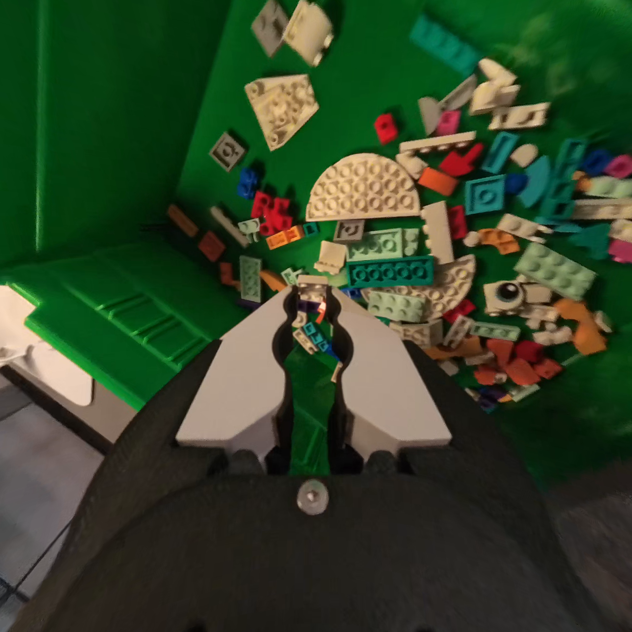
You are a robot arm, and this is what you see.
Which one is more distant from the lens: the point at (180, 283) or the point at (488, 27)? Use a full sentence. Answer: Measured from the camera, the farther of the point at (180, 283) and the point at (488, 27) is the point at (180, 283).
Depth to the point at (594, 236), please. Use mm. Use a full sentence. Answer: The camera is separated from the point at (594, 236) by 122 millimetres.
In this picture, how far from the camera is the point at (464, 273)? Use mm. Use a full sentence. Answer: The range from the camera to the point at (464, 273) is 147 millimetres.
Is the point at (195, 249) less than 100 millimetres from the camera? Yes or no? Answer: no
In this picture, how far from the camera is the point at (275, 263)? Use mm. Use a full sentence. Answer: From the viewpoint of this photo, the point at (275, 263) is 184 millimetres away.
